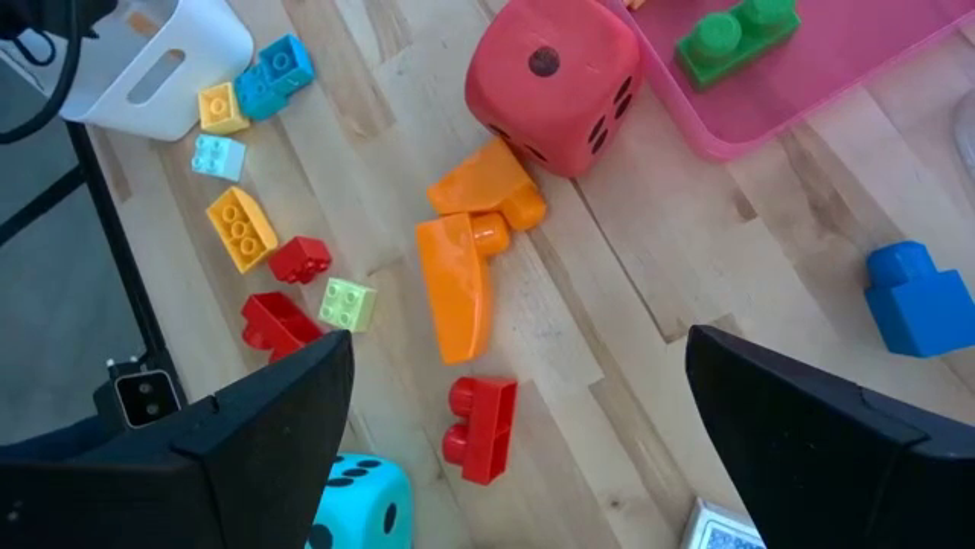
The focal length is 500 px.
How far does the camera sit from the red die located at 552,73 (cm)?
26.6 cm

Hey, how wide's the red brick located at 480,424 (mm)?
41 mm

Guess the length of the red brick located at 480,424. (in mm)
66 mm

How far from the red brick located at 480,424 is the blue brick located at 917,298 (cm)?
24.8 cm

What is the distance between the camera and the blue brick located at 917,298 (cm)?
25.3 cm

